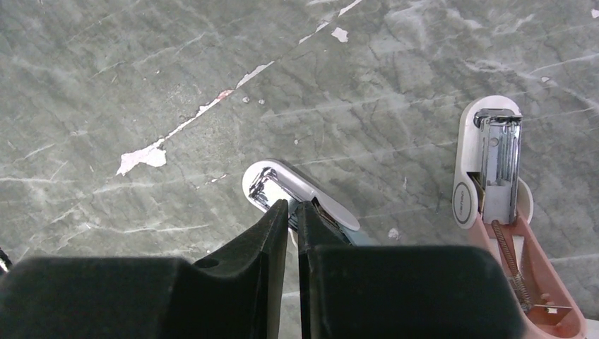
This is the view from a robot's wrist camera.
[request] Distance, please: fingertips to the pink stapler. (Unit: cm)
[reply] 9.6
